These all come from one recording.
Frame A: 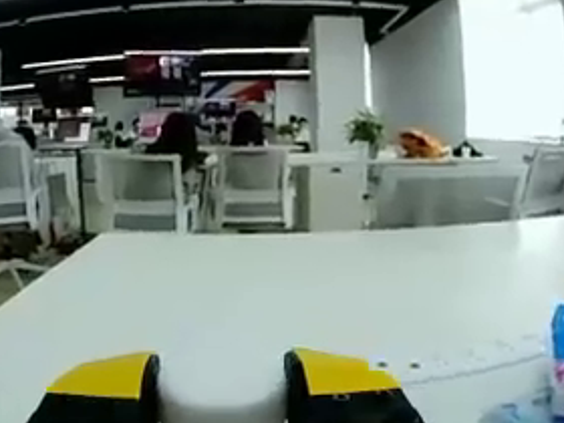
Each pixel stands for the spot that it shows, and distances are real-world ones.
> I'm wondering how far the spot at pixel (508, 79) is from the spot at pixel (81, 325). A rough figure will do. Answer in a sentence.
A string stretched from the spot at pixel (81, 325) to the spot at pixel (508, 79) would measure 4.3 meters.
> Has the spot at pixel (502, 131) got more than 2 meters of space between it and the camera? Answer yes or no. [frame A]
Yes
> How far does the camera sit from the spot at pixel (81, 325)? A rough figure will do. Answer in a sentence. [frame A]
The depth at the spot at pixel (81, 325) is 0.5 meters.
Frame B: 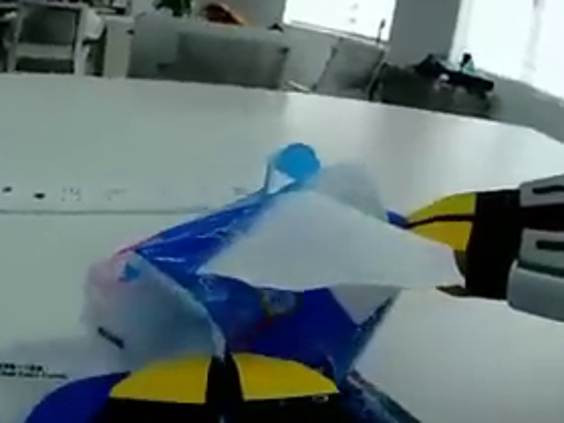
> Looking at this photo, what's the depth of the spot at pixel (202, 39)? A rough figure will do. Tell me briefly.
The spot at pixel (202, 39) sits 1.0 meters from the camera.
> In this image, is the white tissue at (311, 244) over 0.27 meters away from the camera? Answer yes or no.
No
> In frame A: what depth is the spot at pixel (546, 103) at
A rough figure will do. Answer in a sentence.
The image puts the spot at pixel (546, 103) at a depth of 3.1 meters.
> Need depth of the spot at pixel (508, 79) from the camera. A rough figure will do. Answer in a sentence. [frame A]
By my estimate, the spot at pixel (508, 79) is 3.6 meters from the camera.
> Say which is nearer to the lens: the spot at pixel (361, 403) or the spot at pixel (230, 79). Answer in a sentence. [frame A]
Between the spot at pixel (361, 403) and the spot at pixel (230, 79), the one closer to the camera is the spot at pixel (361, 403).
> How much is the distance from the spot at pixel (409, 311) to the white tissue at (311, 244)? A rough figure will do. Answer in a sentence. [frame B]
The 3D distance between the spot at pixel (409, 311) and the white tissue at (311, 244) comes to 0.2 meters.
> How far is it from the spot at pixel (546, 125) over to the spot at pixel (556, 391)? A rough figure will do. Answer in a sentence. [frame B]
The vector from the spot at pixel (546, 125) to the spot at pixel (556, 391) has a length of 2.0 meters.
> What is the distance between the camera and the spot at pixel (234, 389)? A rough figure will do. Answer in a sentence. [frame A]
Relative to the camera, the spot at pixel (234, 389) sits at a depth of 0.1 meters.
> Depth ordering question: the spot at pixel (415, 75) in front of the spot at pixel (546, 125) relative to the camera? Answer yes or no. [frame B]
No
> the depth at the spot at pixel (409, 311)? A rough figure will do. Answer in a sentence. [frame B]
The spot at pixel (409, 311) appears at a camera distance of 0.3 meters.
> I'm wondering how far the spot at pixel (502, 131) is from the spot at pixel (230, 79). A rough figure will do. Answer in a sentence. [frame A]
The spot at pixel (230, 79) and the spot at pixel (502, 131) sit about 3.4 meters from each other.
